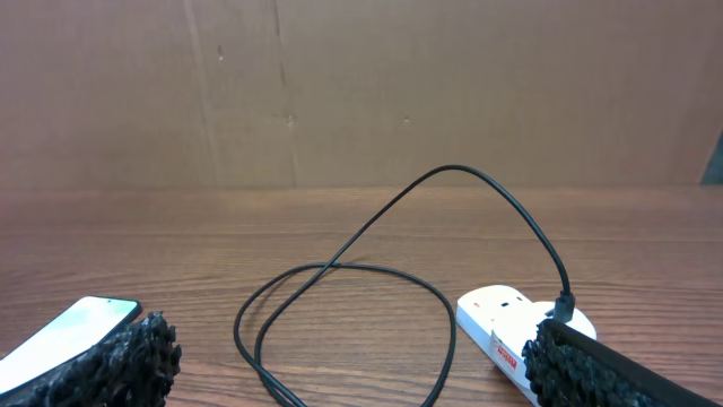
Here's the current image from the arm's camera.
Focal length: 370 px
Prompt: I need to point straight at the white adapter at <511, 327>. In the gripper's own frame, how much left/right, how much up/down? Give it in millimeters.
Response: Right: 111 mm, down: 123 mm

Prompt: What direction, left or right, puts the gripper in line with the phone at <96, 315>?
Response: Left

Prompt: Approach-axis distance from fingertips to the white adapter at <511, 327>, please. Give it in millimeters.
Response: Approximately 134 mm

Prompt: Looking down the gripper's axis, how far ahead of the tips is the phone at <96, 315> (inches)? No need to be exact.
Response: Approximately 8 in

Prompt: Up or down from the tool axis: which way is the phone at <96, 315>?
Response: Down

